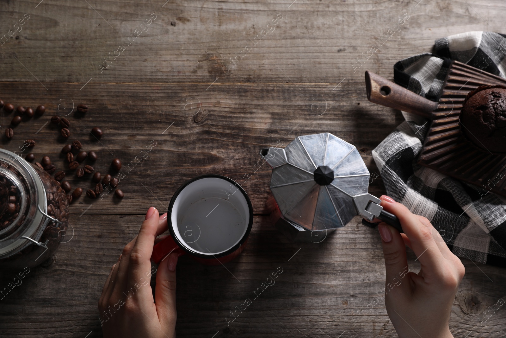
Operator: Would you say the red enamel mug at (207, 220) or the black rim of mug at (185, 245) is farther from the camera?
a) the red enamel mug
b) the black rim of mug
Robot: a
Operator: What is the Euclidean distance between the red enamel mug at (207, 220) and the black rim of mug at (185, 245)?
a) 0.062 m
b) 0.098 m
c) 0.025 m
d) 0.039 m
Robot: a
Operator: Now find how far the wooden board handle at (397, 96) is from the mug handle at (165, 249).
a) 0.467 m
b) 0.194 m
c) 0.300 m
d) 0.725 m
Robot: c
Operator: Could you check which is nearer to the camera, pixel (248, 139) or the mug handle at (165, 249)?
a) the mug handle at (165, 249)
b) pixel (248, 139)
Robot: a
